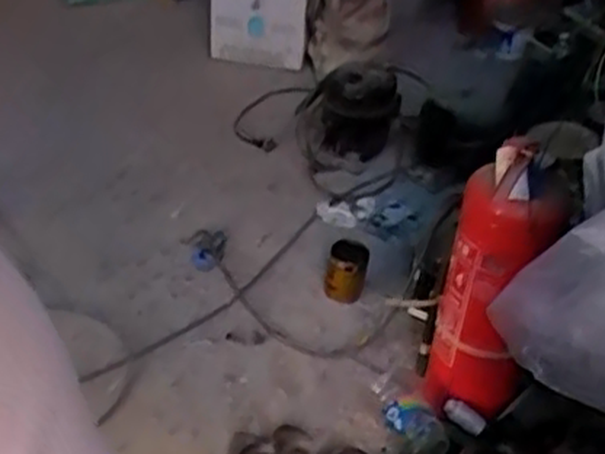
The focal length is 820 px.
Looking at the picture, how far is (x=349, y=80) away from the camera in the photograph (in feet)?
5.236

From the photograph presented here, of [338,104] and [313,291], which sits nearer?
[313,291]

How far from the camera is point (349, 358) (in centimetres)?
121.3

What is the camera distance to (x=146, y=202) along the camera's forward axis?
4.722 ft

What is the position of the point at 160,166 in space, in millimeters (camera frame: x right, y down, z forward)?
(-277, -118, 1595)

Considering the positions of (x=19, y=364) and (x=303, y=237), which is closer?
(x=19, y=364)

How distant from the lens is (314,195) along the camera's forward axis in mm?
1574

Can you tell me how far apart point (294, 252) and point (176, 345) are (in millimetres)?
271

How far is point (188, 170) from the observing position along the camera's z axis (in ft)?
5.214

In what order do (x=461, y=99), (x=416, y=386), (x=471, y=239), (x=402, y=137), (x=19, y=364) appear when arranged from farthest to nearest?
(x=402, y=137), (x=461, y=99), (x=416, y=386), (x=471, y=239), (x=19, y=364)

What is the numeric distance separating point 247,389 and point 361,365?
0.560 feet

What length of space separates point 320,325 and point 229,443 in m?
0.267

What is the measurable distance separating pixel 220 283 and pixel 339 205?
0.325 meters

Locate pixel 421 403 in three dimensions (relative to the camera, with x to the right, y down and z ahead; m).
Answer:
(0.161, 0.240, 1.116)

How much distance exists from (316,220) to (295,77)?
53.8cm

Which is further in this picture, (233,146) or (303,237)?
(233,146)

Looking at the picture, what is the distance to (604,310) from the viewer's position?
0.598m

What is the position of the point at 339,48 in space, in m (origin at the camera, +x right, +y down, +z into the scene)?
(0.083, -0.402, 1.847)

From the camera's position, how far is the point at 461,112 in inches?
58.17

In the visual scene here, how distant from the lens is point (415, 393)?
1.158 meters

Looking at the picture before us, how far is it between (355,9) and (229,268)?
0.774m

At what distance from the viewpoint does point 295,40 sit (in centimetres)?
188.5

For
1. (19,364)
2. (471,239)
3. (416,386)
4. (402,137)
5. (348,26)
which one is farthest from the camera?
(348,26)
